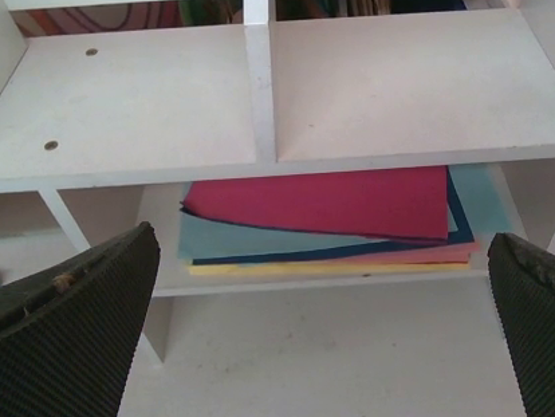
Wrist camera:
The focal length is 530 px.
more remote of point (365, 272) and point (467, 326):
point (467, 326)
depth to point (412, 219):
0.40 meters
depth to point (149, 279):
0.15 meters
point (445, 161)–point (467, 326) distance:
0.25 meters
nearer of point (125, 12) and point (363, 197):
point (363, 197)
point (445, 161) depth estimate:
0.30 meters
